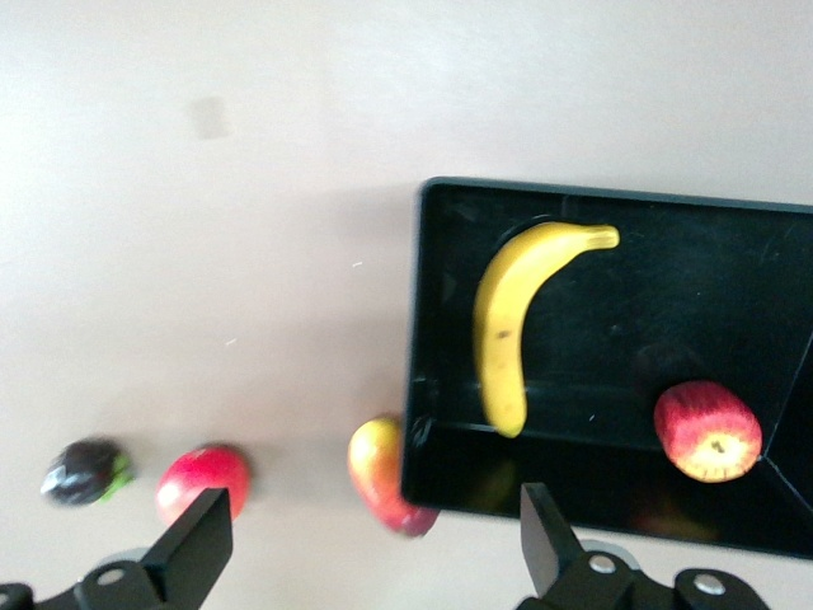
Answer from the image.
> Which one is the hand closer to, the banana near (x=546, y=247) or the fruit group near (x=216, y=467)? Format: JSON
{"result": "banana"}
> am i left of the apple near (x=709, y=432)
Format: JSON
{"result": true}
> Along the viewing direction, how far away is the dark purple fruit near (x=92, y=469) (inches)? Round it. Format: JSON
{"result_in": 19}
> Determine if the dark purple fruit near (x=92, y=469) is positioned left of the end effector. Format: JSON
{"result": true}
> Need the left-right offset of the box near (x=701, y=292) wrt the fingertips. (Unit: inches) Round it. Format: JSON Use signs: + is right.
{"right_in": 9}
